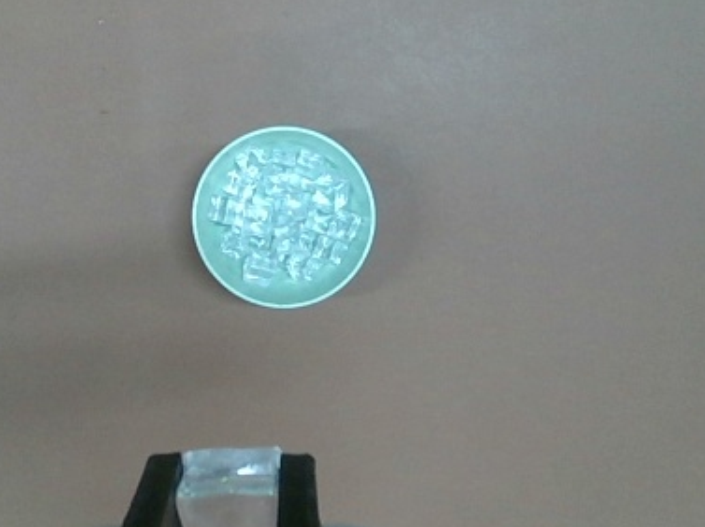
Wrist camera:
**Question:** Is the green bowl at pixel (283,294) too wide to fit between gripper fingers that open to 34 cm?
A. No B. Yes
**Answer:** A.

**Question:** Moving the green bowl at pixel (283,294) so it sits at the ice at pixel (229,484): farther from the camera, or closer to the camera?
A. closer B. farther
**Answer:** A.

